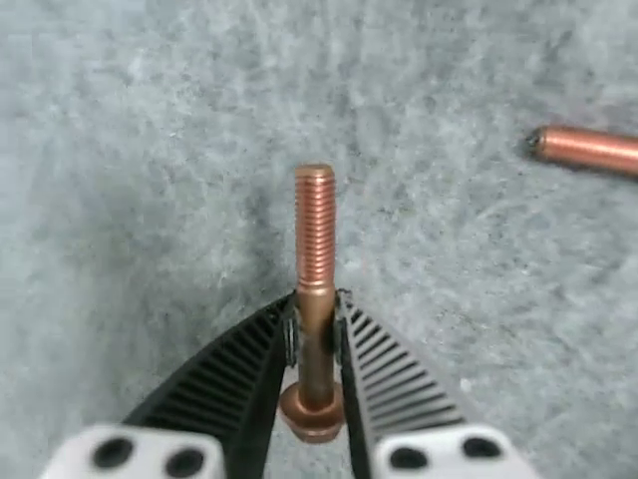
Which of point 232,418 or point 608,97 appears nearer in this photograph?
point 232,418

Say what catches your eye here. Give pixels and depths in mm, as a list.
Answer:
- bolt (315, 225): 115 mm

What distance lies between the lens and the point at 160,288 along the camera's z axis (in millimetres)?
201

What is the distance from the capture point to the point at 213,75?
6.13 inches

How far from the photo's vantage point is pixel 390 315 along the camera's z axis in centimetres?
16.7

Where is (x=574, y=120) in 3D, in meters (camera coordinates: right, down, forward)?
(0.071, -0.033, 0.124)

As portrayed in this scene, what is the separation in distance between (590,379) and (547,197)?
6.6 cm

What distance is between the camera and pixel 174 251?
0.625 feet

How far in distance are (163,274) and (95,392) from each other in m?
0.098

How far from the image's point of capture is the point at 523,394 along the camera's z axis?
0.528 ft

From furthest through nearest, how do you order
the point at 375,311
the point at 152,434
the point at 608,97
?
the point at 375,311, the point at 608,97, the point at 152,434

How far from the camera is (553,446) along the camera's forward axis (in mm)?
165

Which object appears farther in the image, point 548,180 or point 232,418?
point 548,180

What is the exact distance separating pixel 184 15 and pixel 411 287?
12.1 cm

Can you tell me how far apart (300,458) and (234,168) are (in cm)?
13.8

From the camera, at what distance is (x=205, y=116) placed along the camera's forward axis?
163 millimetres

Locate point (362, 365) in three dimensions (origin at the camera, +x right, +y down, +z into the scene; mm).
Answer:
(9, 27, 96)

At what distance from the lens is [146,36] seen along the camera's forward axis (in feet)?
0.523
